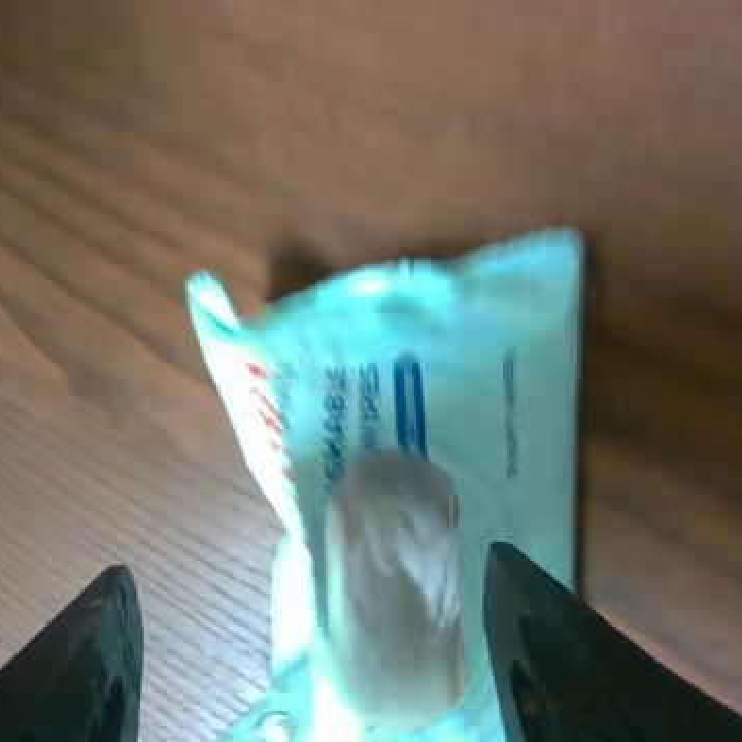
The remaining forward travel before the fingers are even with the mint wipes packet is 0.038 meters.
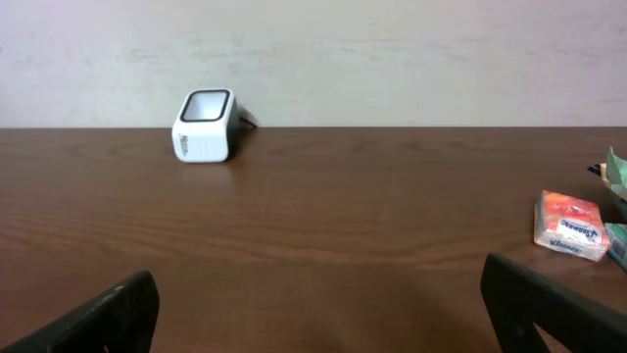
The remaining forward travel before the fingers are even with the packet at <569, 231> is 0.186 meters.
